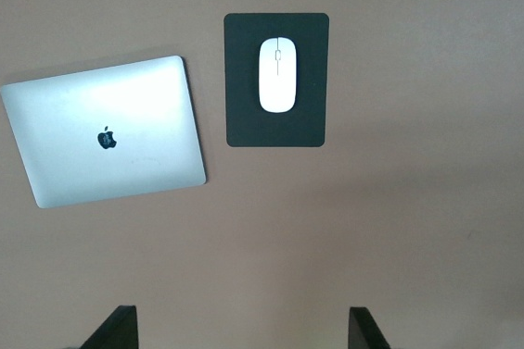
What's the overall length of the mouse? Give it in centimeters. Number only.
11.4
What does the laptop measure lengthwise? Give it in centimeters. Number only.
30.7
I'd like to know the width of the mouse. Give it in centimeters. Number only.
5.8
